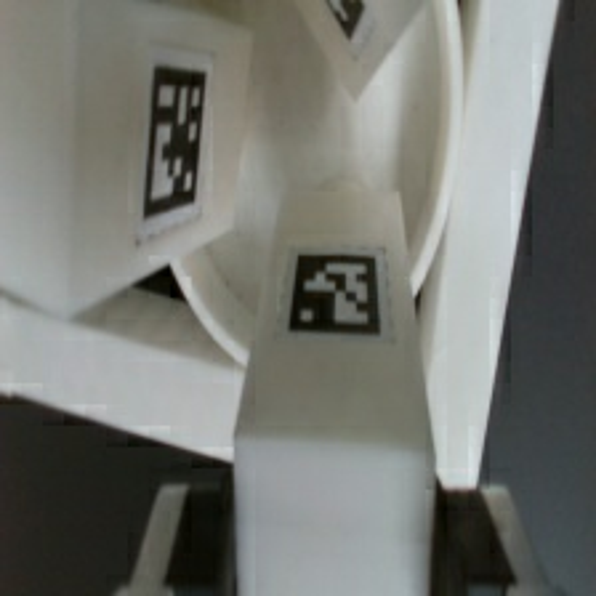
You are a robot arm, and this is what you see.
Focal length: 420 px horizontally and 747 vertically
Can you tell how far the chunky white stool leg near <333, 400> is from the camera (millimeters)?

about 74 mm

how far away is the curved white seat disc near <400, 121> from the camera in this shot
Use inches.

about 6 in

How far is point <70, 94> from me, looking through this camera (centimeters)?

about 8 cm

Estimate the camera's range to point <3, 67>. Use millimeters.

about 79 mm

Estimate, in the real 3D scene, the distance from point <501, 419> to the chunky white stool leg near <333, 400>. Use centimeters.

about 12 cm

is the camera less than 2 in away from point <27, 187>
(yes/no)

no

